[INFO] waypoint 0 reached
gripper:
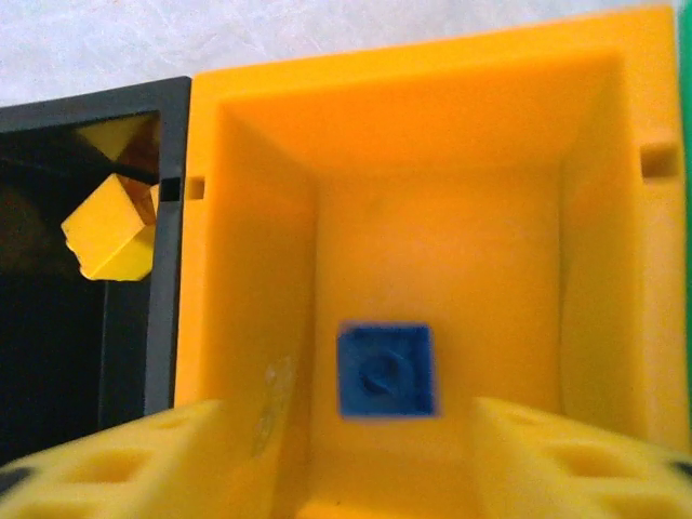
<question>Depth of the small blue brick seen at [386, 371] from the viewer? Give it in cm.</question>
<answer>It's 15.2cm away.</answer>
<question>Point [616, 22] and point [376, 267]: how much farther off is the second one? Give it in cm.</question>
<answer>Estimated 8.9cm.</answer>
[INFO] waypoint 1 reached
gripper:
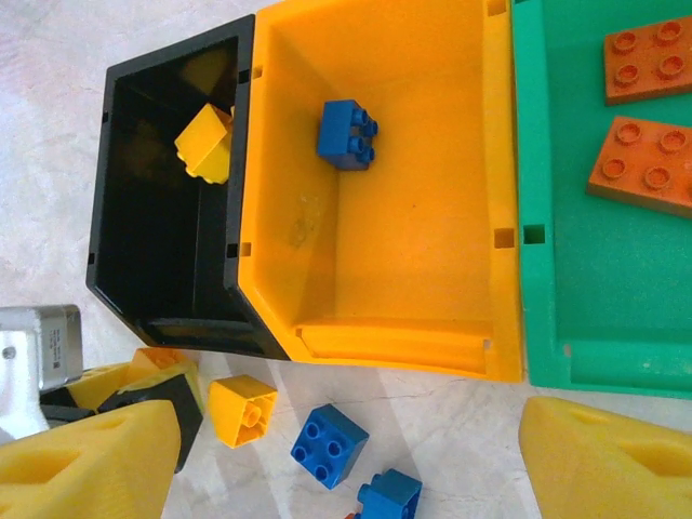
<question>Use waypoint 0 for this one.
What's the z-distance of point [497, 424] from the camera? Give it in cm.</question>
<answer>Depth: 7.8cm.</answer>
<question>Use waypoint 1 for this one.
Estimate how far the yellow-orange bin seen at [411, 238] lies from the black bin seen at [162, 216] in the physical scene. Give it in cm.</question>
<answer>The distance is about 17.4cm.</answer>
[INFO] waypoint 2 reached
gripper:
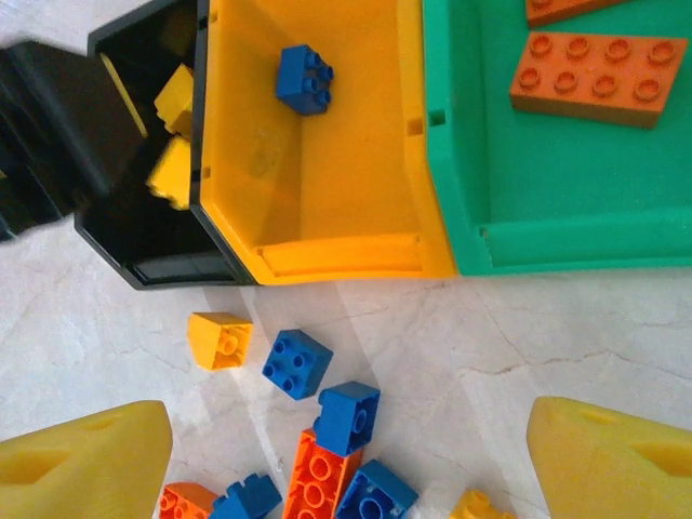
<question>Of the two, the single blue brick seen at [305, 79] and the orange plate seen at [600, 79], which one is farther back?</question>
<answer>Probably the single blue brick.</answer>
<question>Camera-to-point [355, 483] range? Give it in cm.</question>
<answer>It's 22.6cm away.</answer>
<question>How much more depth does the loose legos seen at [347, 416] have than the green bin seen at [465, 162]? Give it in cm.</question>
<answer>4.9cm, approximately.</answer>
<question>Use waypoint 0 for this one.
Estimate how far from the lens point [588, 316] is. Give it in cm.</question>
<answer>About 11.8cm.</answer>
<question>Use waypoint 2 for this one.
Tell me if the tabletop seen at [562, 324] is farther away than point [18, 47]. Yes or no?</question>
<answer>Yes.</answer>
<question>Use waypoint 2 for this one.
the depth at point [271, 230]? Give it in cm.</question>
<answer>Looks like 25.6cm.</answer>
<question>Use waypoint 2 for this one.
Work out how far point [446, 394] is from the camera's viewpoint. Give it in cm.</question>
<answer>22.9cm, roughly.</answer>
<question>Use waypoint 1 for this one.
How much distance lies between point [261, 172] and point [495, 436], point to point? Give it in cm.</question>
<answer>~17.5cm</answer>
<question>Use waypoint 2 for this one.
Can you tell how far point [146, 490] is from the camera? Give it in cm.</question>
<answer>Its depth is about 8.3cm.</answer>
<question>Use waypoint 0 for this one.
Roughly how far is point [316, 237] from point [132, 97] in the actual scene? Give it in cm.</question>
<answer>Estimated: 8.7cm.</answer>
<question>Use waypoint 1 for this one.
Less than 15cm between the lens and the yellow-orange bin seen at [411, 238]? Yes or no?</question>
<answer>No.</answer>
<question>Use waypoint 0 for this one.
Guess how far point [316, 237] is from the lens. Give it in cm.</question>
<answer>Point [316, 237] sits about 18.6cm away.</answer>
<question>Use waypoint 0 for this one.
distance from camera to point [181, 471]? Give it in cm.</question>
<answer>It's 6.9cm away.</answer>
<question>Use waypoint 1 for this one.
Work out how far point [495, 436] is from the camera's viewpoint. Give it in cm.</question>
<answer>Somewhere near 21.3cm.</answer>
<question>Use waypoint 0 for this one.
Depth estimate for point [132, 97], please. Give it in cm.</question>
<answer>Roughly 13.2cm.</answer>
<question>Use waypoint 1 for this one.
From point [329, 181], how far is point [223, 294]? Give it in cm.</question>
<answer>Estimated: 11.7cm.</answer>
